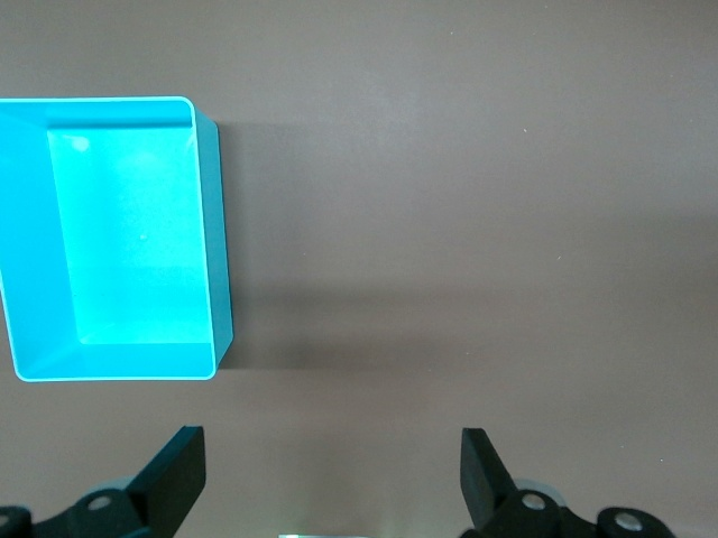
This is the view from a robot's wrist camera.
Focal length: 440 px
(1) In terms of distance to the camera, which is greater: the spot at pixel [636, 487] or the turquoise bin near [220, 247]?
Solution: The spot at pixel [636, 487]
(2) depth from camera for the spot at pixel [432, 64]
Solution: 541 millimetres
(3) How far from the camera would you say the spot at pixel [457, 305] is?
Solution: 604 millimetres
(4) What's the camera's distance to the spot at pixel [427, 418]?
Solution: 639 millimetres
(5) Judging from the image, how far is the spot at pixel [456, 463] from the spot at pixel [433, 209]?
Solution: 383 millimetres
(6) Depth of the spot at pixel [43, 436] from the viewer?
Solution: 648 millimetres
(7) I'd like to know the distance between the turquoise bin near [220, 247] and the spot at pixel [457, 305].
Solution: 327 millimetres
